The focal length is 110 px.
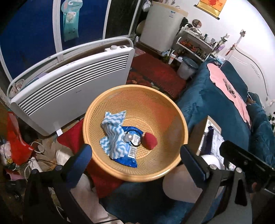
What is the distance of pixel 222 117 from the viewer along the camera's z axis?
470 millimetres

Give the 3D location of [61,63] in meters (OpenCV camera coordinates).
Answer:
(-0.848, -0.580, 0.861)

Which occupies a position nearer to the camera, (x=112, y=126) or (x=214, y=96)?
(x=112, y=126)

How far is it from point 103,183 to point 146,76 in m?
1.134

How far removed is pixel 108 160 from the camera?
236 millimetres

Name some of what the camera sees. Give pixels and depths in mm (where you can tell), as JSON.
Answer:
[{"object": "white panel heater", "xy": [72, 86], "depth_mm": 434}, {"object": "yellow mesh basket", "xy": [164, 106]}, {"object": "blue-and-white wavy cloth", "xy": [113, 132], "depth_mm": 276}, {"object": "blue packet", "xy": [130, 155], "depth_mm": 265}, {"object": "red pouch", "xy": [150, 140], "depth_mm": 308}]

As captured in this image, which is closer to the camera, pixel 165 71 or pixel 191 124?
pixel 191 124

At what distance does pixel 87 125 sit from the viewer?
227 millimetres

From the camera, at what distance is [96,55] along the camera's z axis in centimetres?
41.1

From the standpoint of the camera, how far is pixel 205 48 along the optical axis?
100.5 centimetres

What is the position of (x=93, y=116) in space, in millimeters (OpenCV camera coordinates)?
(-114, 5, 259)

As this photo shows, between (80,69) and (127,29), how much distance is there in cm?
150.1

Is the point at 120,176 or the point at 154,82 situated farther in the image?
the point at 154,82

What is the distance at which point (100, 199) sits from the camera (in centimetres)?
24.0

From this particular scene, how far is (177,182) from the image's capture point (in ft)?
0.544

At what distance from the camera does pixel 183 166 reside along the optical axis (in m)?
0.182

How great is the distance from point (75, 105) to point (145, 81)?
78.8 centimetres

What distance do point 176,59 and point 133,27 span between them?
0.924 meters
